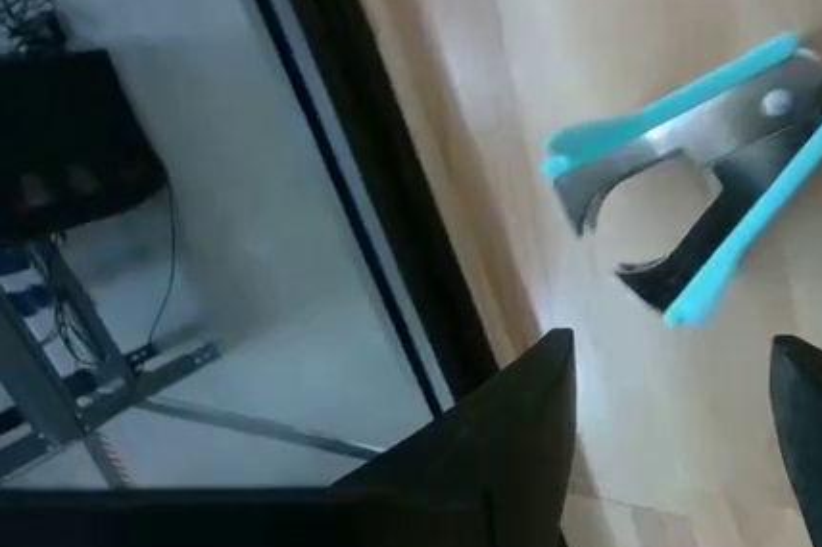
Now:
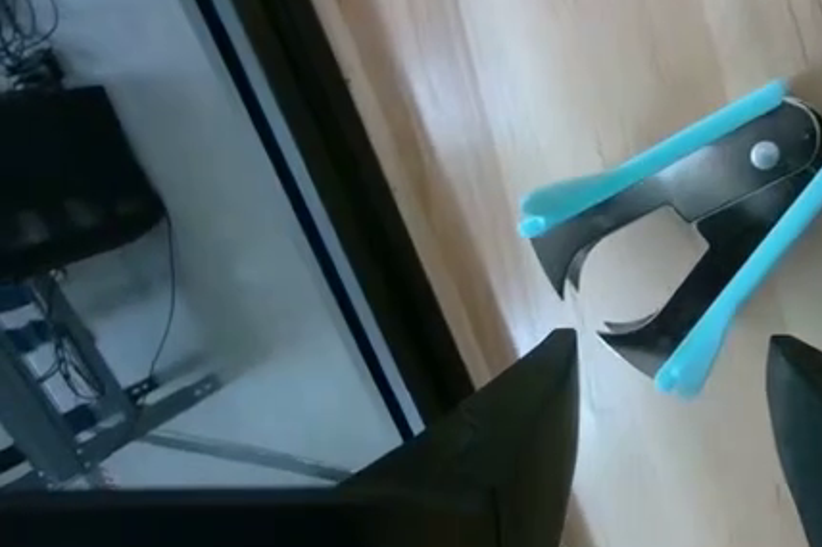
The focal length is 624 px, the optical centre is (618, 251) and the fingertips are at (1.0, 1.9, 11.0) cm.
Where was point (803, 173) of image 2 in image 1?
[812, 121]
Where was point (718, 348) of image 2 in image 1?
[722, 288]
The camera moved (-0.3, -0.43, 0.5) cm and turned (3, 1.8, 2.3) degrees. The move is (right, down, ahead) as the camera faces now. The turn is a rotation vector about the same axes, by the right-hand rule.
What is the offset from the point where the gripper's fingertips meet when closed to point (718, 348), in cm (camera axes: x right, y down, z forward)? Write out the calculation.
In image 1: (722, 288)
Lens distortion: small
With the camera's turn undone = (722, 288) rotated by (-3, -1.8, -2.3) degrees = (704, 317)
Shift in y = 317 - 348 = -31 px
Pixels from centre = 317 - 251 = 66 px
Depth = (focal length * move down - pixels from centre * move ahead) / shift = (624 * (-0.43) - 66 * 0.5) / (-31) = (-268.32 - 33) / (-31) = -301.32 / (-31) = 9.7 cm
Right of the camera = (x - centre x) * depth / focal length = (718 - 618) * 9.7 / 624 = 1.6 cm
Down from the camera = (y - centre y) * depth / focal length = (348 - 251) * 9.7 / 624 = 1.5 cm
Offset = (right, down, depth) - fingertips = (1.6, 1.5, 9.7) - (1.0, 1.9, 11.0) = (0.6, -0.4, -1.3) cm
Would the fingertips close on that exact spot? yes
